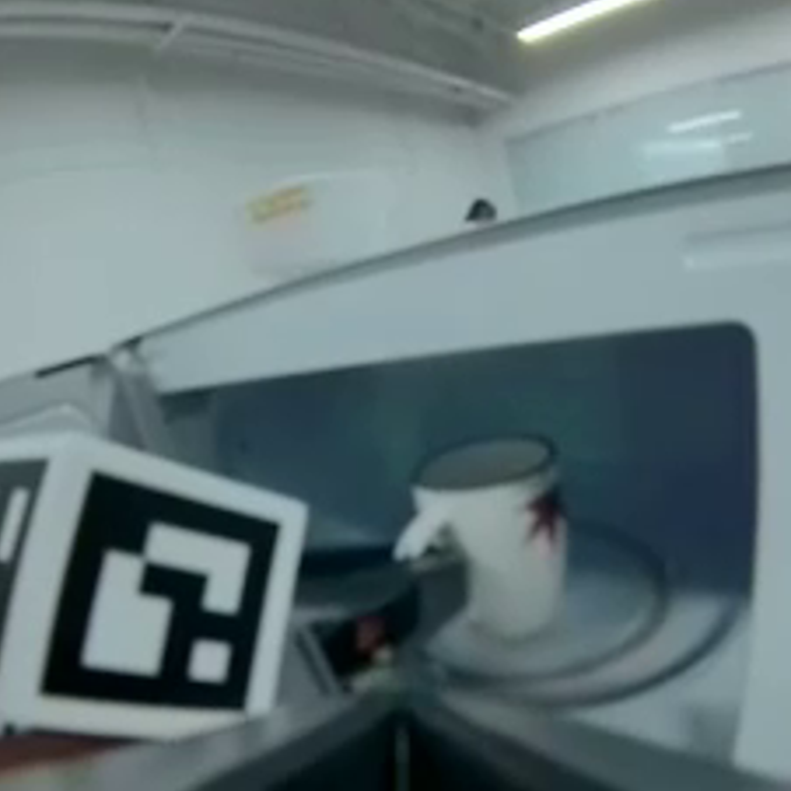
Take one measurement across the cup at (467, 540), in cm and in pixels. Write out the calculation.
Actual size ≈ 8.3 cm
Edge pixels: (397, 540), (565, 540)
Apparent size = 565 − 397 = 168 px
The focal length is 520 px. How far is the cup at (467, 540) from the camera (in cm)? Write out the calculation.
Depth = focal length × actual size / apparent size = 520 × 8.3 / 168 = 25.7 cm
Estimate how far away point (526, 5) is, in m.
4.12
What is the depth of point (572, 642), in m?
0.27
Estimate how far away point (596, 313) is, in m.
0.13
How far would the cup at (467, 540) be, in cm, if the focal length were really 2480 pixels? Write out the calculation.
Depth = focal length × actual size / apparent size = 2480 × 8.3 / 168 = 122.5 cm
